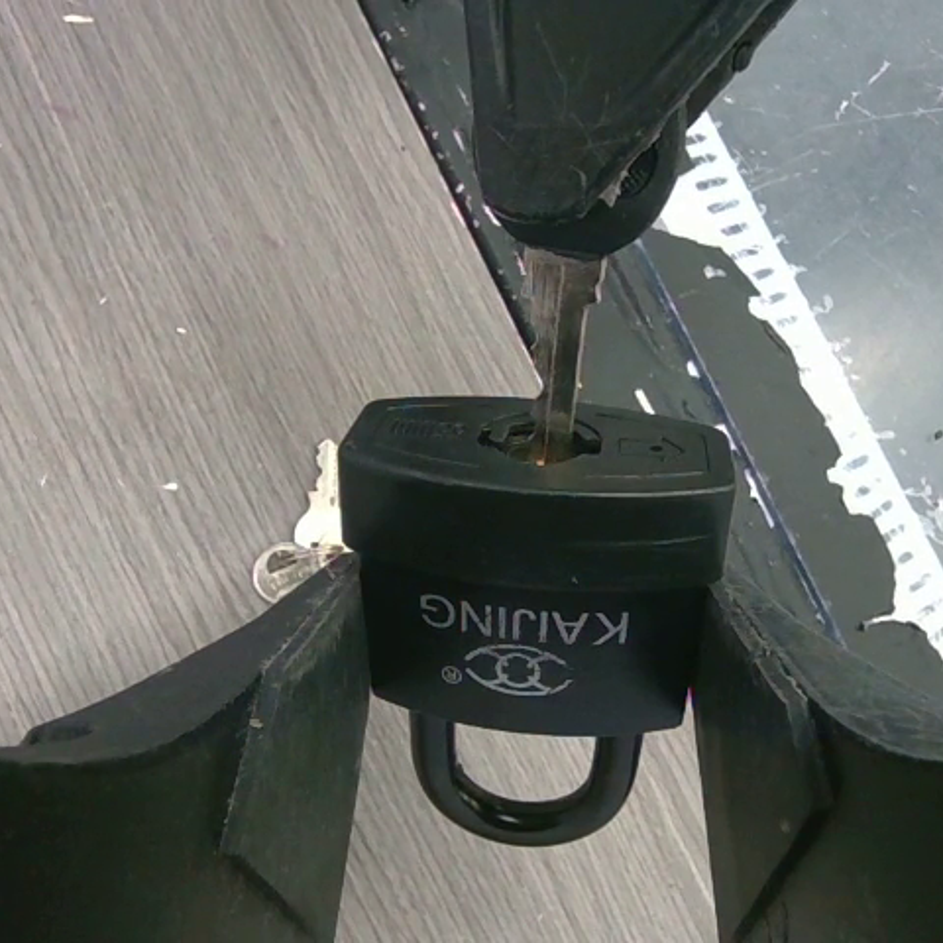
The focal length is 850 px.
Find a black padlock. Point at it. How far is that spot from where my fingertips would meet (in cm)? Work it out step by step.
Where the fingertips would meet: at (524, 578), depth ≈ 14.9 cm
Black padlock: at (539, 564), depth ≈ 11.7 cm
Forward = object depth − fingertip depth = 11.7 − 14.9 = -3.2 cm
Right of the fingertips ≈ 0.3 cm
Down from the fingertips ≈ -0.6 cm
Distance = √(forward² + right² + down²) = √((-3.2)² + 0.3² + (-0.6)²) = 3.3 cm
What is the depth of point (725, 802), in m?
0.113
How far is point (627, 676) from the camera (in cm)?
12.8
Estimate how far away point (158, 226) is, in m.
0.268
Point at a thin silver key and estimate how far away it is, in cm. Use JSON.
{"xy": [562, 279], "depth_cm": 11.3}
